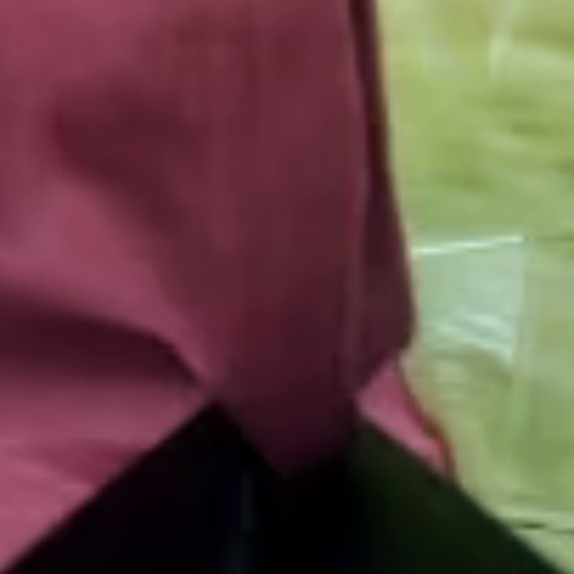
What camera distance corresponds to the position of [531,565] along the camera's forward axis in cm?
11.3

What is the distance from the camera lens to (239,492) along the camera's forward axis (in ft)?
0.43

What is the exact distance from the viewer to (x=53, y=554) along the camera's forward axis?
112mm

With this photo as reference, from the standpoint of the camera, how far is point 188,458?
13.5 cm

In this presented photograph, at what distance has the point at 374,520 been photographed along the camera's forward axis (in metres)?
0.12

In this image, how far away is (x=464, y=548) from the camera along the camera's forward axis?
0.379ft

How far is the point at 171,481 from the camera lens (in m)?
0.13
